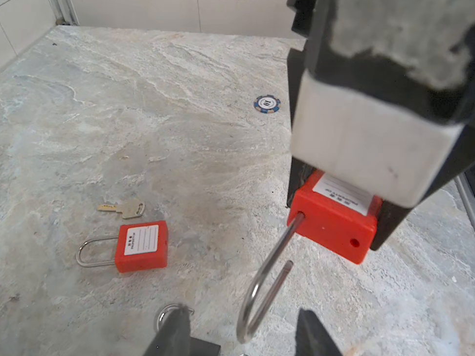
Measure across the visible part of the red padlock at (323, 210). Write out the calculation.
Real span: about 3.7 cm
Edge pixels: (294, 197), (374, 233)
Span in pixels = sqrt((374 - 294)^2 + (233 - 197)^2) = 88 px
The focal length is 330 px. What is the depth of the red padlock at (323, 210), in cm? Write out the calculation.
Distance = focal length * real span / span in pixels = 330 * 3.7 / 88 = 13.9 cm
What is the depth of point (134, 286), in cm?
30.8
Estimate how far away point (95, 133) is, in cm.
46.2
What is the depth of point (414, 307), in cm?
28.8
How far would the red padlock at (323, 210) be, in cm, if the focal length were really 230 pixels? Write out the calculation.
Distance = focal length * real span / span in pixels = 230 * 3.7 / 88 = 9.7 cm
